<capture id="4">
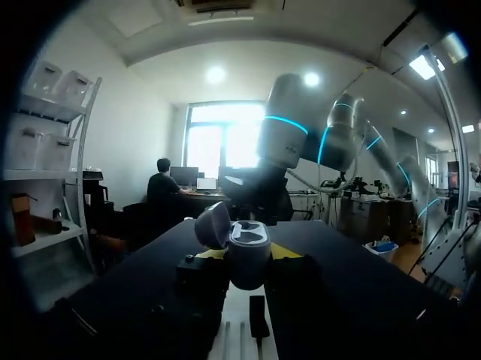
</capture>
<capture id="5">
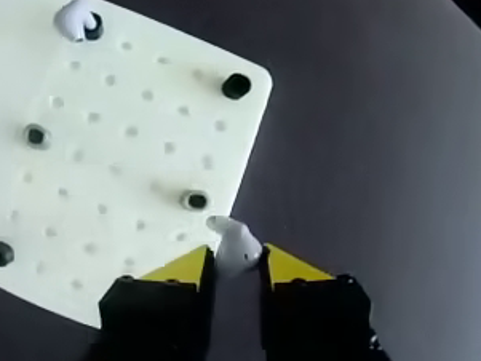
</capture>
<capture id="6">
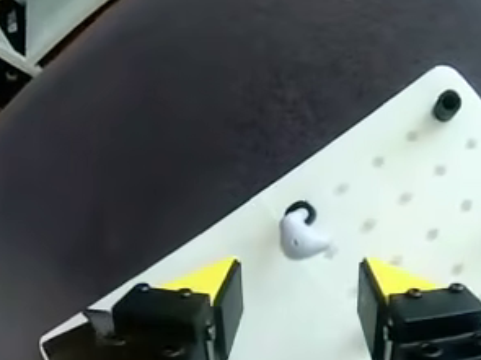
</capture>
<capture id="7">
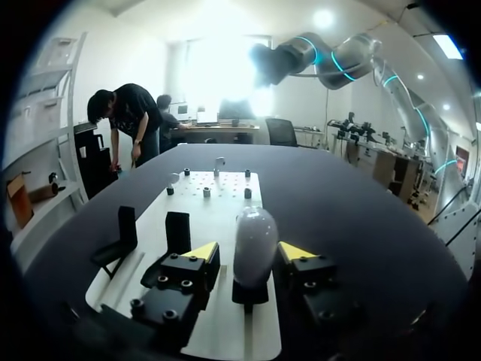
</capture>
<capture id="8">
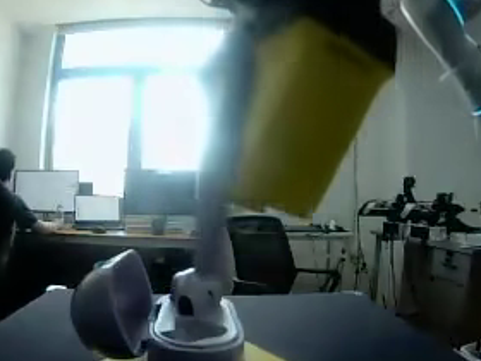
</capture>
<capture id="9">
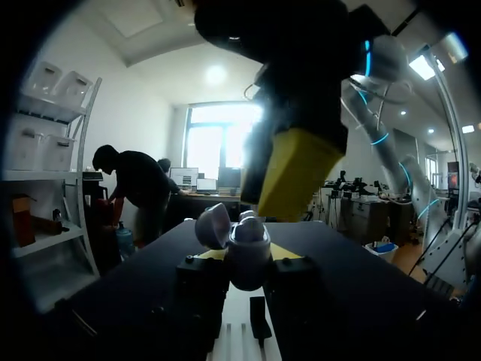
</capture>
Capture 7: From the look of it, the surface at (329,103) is 2.4 meters from the camera.
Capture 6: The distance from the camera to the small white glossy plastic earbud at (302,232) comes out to 0.1 meters.
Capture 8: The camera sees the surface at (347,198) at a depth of 3.0 meters.
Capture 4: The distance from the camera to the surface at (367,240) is 1.4 meters.
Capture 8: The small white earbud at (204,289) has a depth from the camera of 0.1 meters.
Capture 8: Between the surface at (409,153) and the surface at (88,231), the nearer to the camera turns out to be the surface at (88,231).
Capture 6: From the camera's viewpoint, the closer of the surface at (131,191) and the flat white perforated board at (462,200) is the flat white perforated board at (462,200).
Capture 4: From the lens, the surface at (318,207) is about 2.5 meters away.
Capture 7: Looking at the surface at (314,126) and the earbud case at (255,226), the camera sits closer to the earbud case at (255,226).
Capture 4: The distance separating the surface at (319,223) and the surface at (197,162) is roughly 2.8 meters.
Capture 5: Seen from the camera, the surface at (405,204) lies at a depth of 0.2 meters.
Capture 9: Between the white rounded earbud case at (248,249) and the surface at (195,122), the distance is 3.5 meters.
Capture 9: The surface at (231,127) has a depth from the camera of 3.0 meters.
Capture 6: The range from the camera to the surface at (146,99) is 0.2 meters.
